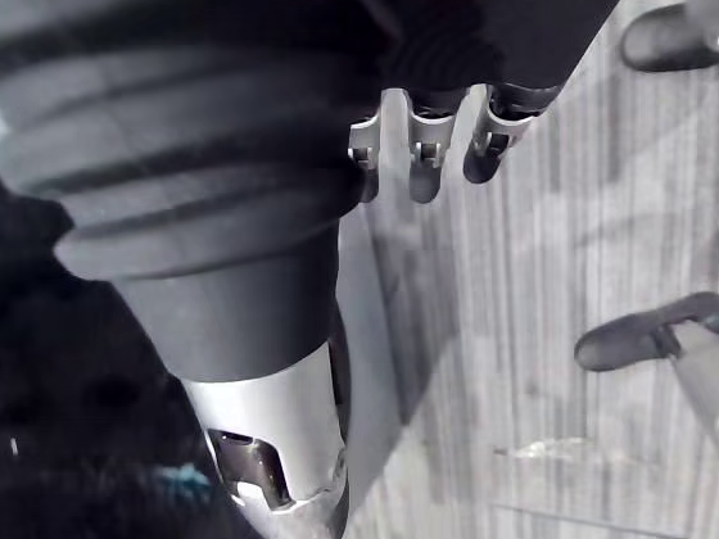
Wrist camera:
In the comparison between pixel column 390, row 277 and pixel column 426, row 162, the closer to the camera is pixel column 426, row 162.
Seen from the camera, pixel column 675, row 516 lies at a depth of 56 cm.
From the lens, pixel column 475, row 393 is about 65 cm away.
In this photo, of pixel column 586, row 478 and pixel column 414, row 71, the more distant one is pixel column 586, row 478.
